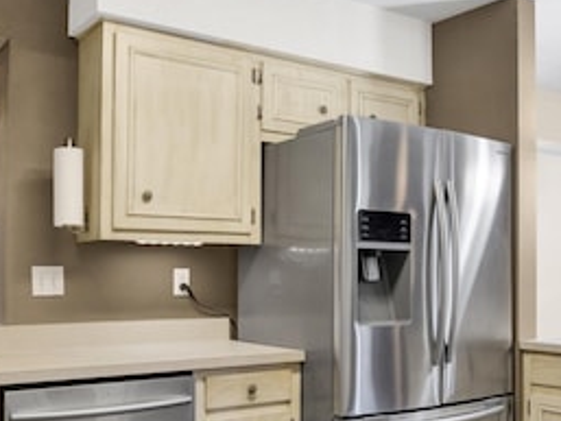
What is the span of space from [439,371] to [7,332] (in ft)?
5.33

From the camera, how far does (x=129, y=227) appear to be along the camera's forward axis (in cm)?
286

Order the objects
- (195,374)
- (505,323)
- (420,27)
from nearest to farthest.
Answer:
1. (195,374)
2. (505,323)
3. (420,27)

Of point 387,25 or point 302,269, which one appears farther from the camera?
point 387,25

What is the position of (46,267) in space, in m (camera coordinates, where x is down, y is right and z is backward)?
(0.23, -0.88, -3.02)

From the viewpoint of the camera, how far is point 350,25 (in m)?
3.41

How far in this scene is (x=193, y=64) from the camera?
3052 millimetres

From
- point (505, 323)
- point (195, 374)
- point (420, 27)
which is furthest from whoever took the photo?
point (420, 27)

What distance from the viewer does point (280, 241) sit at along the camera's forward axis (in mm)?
3009

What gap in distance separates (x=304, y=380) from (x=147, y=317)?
77 centimetres

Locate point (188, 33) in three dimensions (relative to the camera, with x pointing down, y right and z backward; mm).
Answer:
(-669, -332, -3041)

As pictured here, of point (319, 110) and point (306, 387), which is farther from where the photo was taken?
point (319, 110)

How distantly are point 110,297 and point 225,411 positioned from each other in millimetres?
777

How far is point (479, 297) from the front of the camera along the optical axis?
2.95m

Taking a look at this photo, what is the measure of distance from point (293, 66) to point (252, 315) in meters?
1.08

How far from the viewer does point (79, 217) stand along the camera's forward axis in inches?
112

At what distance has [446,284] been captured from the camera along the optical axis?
9.34 ft

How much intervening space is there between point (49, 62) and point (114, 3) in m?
0.41

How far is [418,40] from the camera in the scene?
3601 mm

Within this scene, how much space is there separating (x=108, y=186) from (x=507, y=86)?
1721 millimetres

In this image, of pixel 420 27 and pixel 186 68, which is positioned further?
pixel 420 27

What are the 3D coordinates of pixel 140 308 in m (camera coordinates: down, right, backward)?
(0.41, -0.56, -3.16)

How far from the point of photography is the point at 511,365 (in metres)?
3.05
